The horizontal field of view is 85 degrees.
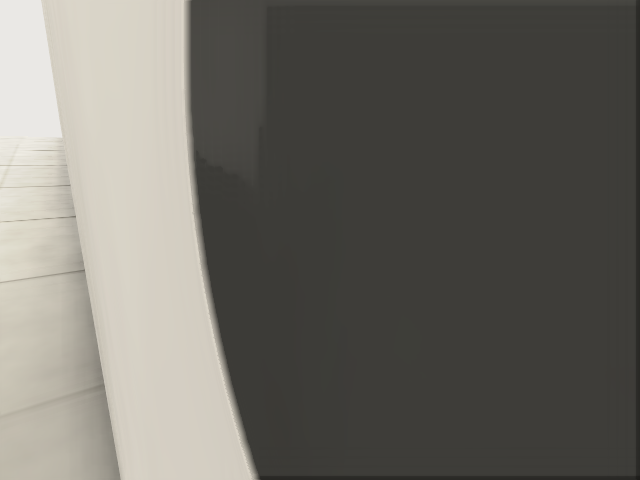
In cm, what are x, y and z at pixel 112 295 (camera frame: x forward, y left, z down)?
(8.5, 5.0, 1.3)

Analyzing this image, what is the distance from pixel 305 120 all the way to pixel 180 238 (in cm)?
10.0

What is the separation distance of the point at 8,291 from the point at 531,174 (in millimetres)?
815

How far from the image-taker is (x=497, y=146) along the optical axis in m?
0.07

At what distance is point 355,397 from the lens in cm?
11.1

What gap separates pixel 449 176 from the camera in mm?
73

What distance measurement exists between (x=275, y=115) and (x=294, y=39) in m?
0.03

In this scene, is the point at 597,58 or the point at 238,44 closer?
the point at 597,58

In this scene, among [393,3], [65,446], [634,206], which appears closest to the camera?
[634,206]

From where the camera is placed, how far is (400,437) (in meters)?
0.10

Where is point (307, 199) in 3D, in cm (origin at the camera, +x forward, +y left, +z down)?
(11.9, 0.4, -1.4)

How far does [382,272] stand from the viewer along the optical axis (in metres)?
0.09

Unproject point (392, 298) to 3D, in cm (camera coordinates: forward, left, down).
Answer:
(9.2, -1.9, 1.5)

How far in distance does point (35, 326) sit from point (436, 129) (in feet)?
2.23

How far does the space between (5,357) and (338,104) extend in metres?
0.61

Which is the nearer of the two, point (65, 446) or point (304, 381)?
point (304, 381)

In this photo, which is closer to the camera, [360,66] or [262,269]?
[360,66]

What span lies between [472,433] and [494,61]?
7.6 cm

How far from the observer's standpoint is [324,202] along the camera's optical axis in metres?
0.11

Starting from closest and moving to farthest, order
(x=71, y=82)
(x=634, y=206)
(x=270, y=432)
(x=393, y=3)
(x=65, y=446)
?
(x=634, y=206) < (x=393, y=3) < (x=71, y=82) < (x=270, y=432) < (x=65, y=446)

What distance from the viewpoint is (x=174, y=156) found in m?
0.02

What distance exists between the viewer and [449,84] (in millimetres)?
71

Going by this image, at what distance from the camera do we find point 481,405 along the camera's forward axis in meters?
0.07
